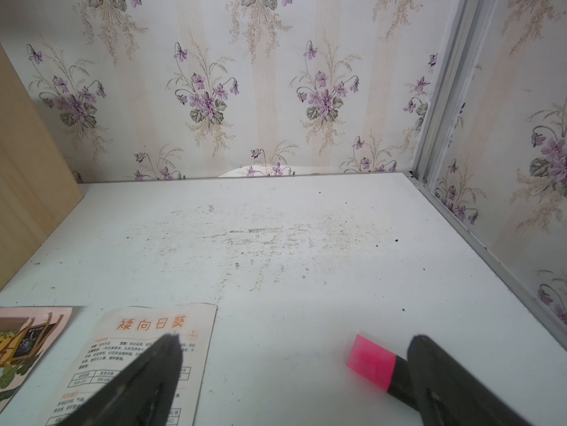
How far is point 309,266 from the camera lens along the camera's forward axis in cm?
28.2

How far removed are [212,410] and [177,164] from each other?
0.43 meters

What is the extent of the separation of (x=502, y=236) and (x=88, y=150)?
0.73 meters

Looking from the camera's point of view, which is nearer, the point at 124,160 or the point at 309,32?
the point at 309,32

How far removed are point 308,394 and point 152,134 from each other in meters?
0.48

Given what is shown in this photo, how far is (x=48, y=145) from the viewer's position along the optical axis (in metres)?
0.36

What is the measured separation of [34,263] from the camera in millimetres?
295

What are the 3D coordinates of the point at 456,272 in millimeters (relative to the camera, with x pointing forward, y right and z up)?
(267, 198, -63)

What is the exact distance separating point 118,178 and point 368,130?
0.53 metres

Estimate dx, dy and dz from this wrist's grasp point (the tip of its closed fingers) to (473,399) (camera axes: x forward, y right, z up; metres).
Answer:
(-0.033, 0.047, 0.004)

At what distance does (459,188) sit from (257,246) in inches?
14.89

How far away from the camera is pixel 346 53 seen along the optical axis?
422mm

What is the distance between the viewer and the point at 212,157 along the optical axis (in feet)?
1.64

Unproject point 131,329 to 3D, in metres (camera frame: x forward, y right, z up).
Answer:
(0.226, -0.141, -0.101)

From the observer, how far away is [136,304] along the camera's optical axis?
0.25 meters

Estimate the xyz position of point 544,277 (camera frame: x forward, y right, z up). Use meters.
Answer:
(0.289, 0.327, -0.075)

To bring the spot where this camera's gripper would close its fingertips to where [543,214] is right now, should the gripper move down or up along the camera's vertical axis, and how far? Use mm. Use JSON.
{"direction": "up", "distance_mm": 48}

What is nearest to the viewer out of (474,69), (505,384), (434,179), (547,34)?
(505,384)

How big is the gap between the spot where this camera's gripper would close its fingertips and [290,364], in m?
0.12

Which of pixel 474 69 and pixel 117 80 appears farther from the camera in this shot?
pixel 117 80

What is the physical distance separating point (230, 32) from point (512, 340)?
0.53 metres

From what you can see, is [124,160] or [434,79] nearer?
[434,79]

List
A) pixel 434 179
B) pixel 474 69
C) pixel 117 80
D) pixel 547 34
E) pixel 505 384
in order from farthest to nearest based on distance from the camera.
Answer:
pixel 434 179 > pixel 117 80 > pixel 474 69 > pixel 547 34 > pixel 505 384

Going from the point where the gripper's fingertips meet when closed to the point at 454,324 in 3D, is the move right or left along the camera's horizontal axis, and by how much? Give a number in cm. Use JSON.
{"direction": "right", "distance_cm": 15.7}

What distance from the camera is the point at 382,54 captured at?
0.42m

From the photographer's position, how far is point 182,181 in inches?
18.10

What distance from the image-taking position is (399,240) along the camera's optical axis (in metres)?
0.31
